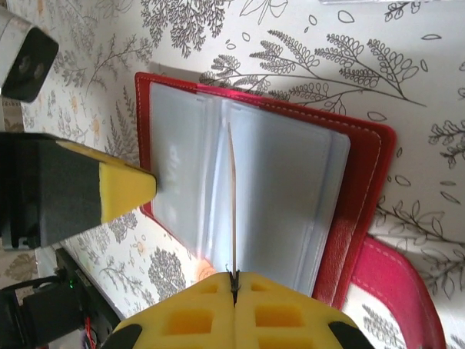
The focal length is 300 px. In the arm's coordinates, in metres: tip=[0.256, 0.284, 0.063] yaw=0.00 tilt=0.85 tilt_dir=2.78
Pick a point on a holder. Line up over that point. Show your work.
Holder: pixel (359, 197)
Spot straight below the gripper: (309, 247)
Gap right in the picture ≈ 0.017 m
Gap up in the picture ≈ 0.023 m
Picture right, in the arm's axes = (cos(yaw), sin(yaw)) = (cos(0.00), sin(0.00)) = (1.000, 0.000)
Picture up, in the arm's axes = (-sin(yaw), cos(yaw)) = (0.000, 1.000)
Move = gap right · picture right + gap up · picture up = 0.017 · (1.000, 0.000) + 0.023 · (0.000, 1.000) = (0.017, 0.023) m
New position = tip + move = (0.256, 0.284) + (0.017, 0.023) = (0.273, 0.307) m
Length of the move = √(0.017² + 0.023²) = 0.029 m
Lined up before moving (within 0.02 m)? 0.029 ≥ 0.02, so no
